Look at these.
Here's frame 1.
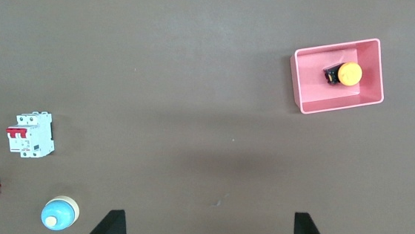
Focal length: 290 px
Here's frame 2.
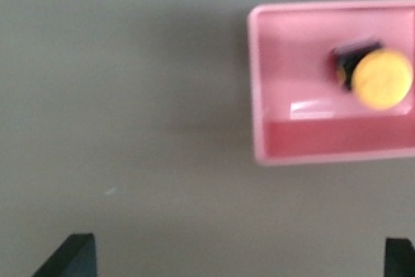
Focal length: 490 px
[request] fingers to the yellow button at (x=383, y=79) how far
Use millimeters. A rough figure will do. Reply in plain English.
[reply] Looks like 187 millimetres.
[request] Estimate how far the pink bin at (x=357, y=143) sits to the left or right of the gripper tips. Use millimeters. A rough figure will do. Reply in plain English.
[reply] It's 72 millimetres right.
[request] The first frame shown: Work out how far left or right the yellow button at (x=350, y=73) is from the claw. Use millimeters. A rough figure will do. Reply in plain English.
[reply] Should be 209 millimetres right.
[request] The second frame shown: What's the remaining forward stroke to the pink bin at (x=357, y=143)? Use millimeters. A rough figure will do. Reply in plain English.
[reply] Something like 202 millimetres.
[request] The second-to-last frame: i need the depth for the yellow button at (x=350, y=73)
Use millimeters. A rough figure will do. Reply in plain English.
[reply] Depth: 468 millimetres.
